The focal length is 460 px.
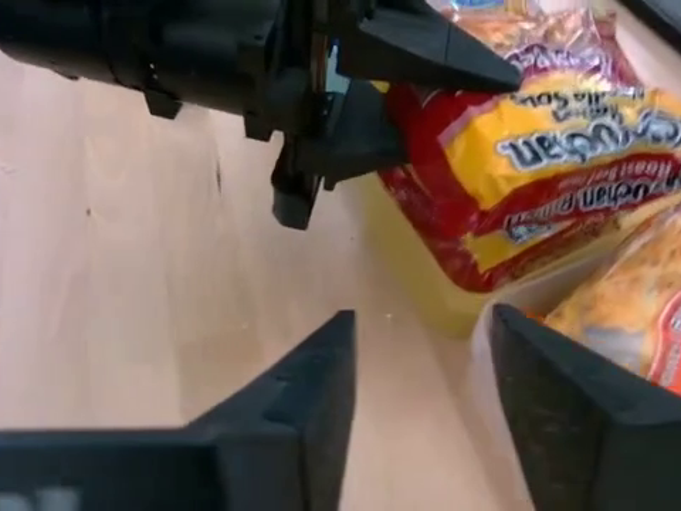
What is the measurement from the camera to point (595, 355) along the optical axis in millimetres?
77

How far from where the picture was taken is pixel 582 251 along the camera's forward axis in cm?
23.2

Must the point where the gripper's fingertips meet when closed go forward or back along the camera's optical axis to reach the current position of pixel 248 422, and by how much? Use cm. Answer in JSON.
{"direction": "back", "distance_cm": 5.0}

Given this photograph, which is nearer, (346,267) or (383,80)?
(383,80)

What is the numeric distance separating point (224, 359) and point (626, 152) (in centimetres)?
22.4

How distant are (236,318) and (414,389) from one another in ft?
0.373

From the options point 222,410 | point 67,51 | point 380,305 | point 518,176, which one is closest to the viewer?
point 222,410

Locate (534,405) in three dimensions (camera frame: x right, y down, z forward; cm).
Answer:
(3.5, 2.7, 8.0)

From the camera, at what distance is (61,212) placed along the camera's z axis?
32.6 cm

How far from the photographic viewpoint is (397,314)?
0.931 ft

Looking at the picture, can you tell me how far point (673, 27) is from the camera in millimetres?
462

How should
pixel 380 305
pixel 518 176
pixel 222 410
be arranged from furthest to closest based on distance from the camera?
pixel 380 305 > pixel 518 176 > pixel 222 410

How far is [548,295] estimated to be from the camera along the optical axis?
0.226 meters

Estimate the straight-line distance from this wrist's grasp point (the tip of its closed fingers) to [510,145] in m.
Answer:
0.092

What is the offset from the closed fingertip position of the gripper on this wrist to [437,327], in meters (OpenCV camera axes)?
(0.039, 0.024, 0.164)

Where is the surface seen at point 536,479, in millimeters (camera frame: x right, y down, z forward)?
(35, 40, 80)

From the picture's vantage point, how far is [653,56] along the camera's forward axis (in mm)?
448

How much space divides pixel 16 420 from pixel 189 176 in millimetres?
181

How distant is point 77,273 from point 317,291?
0.150m

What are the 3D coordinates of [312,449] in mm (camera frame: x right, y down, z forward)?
(-4, 26, 62)

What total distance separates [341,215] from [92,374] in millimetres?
177

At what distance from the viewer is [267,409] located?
6.2 cm

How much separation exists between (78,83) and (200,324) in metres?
0.261

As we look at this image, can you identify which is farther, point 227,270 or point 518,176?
point 227,270

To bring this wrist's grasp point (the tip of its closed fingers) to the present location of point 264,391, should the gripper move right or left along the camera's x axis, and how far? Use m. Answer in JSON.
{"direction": "left", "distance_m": 0.030}

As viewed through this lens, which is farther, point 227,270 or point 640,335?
point 227,270

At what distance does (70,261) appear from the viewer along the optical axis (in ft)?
0.999
